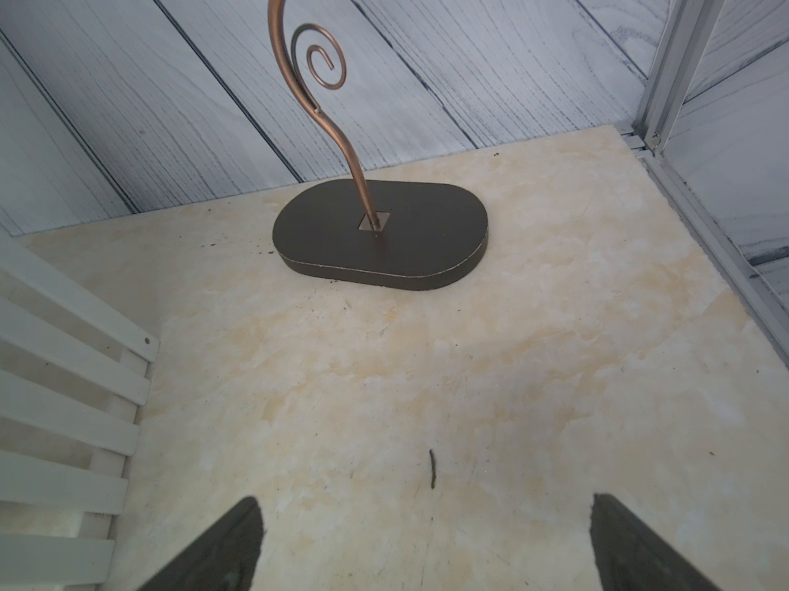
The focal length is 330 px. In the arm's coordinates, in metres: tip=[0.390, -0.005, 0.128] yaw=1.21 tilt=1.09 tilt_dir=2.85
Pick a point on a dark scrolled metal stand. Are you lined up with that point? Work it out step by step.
Dark scrolled metal stand: pixel (379, 235)
Spot straight below the gripper: (460, 533)
Gap right in the picture ≈ -0.059 m
Gap up in the picture ≈ 0.211 m
Picture right, in the arm's axes = (cos(yaw), sin(yaw)) = (cos(1.21), sin(1.21)) = (0.353, 0.936)
Picture up, in the arm's axes = (-sin(yaw), cos(yaw)) = (-0.936, 0.353)
Move = gap right × picture right + gap up × picture up = -0.059 × (0.353, 0.936) + 0.211 × (-0.936, 0.353) = (-0.218, 0.019) m
New position = tip + move = (0.390, -0.005) + (-0.218, 0.019) = (0.172, 0.014) m
Distance to move = √((-0.218)² + 0.019²) = 0.219 m
Lined up (within 0.02 m)? 0.219 ≥ 0.02, so no
